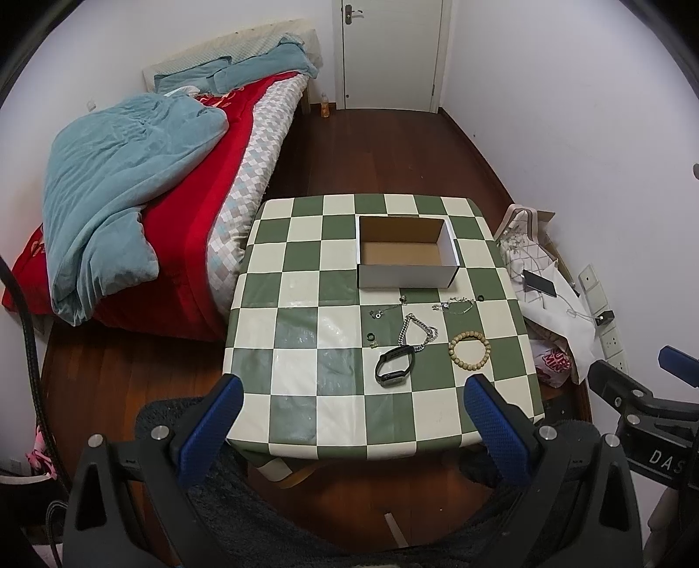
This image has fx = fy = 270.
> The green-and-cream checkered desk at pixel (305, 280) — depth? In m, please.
0.515
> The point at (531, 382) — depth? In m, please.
0.400
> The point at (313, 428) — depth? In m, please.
0.377
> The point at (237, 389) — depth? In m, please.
0.102
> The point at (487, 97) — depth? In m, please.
1.194
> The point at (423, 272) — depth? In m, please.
0.459
